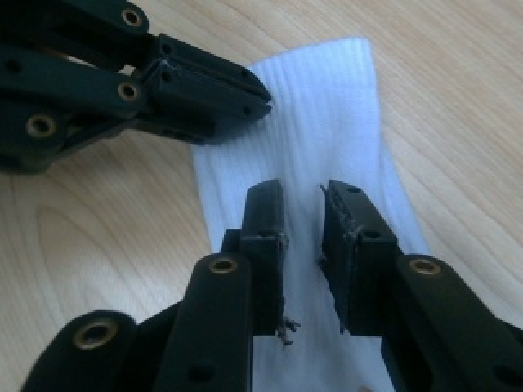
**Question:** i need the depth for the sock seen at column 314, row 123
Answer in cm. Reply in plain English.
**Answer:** The sock seen at column 314, row 123 has a depth from the camera of 12.1 centimeters.

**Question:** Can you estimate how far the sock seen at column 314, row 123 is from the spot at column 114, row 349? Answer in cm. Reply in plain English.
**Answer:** Going straight from the spot at column 114, row 349 to the sock seen at column 314, row 123 covers 9.2 centimeters.

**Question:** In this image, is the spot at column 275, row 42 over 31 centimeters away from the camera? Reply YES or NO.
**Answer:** NO

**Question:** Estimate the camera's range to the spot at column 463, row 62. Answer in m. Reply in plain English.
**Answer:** From the viewpoint of this photo, the spot at column 463, row 62 is 0.142 meters away.

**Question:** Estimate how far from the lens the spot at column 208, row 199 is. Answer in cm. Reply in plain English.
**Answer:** The depth of the spot at column 208, row 199 is 12.8 centimeters.

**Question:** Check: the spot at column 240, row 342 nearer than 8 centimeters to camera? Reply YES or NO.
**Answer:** YES

